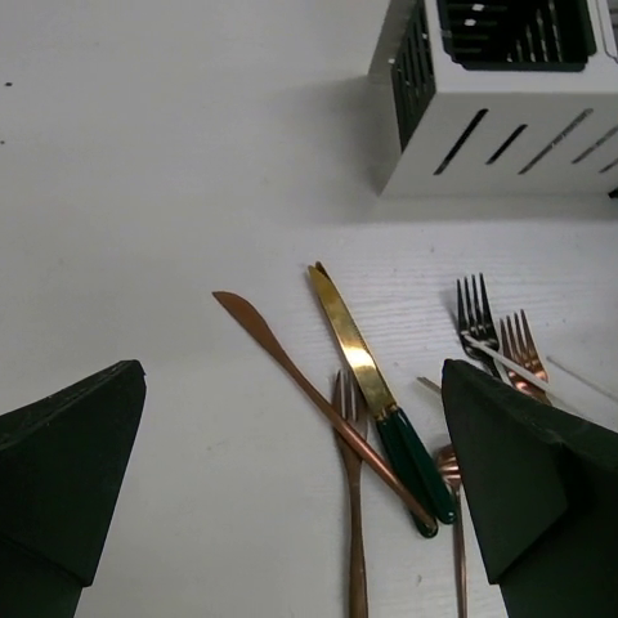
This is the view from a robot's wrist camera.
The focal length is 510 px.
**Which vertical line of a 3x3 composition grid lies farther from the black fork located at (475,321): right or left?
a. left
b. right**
a.

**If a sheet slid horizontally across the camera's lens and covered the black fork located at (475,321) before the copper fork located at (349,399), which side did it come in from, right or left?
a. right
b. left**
a.

